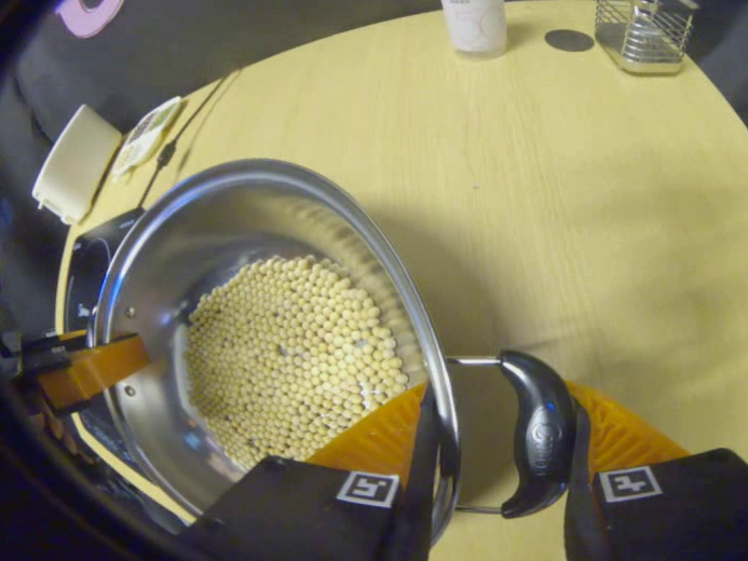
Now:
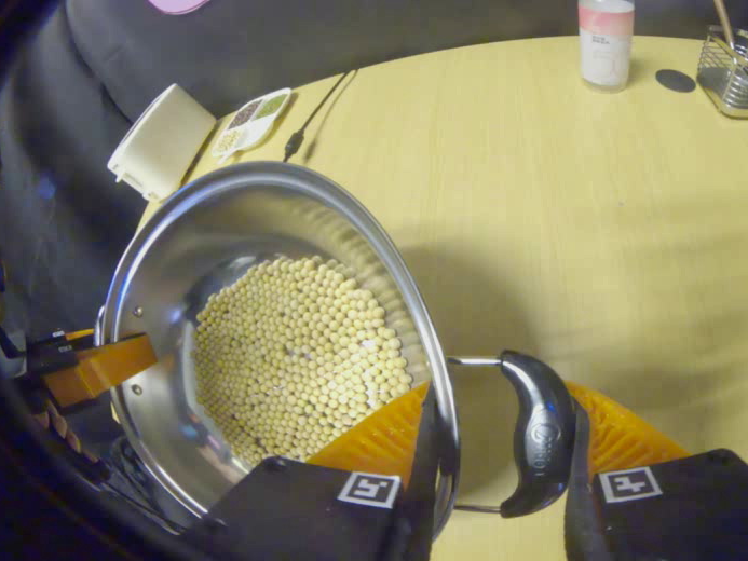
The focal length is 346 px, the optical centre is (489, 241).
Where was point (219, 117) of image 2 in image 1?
[125, 132]
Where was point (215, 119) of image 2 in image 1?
[121, 135]
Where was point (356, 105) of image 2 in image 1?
[230, 108]
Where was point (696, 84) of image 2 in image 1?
[595, 42]
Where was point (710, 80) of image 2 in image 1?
[609, 36]
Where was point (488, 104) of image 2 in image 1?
[346, 89]
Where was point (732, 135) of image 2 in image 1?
[640, 95]
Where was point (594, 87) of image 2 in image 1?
[464, 56]
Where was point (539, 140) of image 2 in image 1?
[390, 122]
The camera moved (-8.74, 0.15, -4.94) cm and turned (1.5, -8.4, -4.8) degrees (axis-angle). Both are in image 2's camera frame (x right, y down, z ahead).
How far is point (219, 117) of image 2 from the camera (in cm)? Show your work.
In image 1: (125, 132)
Lens distortion: too large to triangulate
Depth by eye ≈ 50.8 cm
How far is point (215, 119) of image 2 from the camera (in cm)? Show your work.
In image 1: (121, 135)
Lens distortion: too large to triangulate
Depth by eye ≈ 50.1 cm
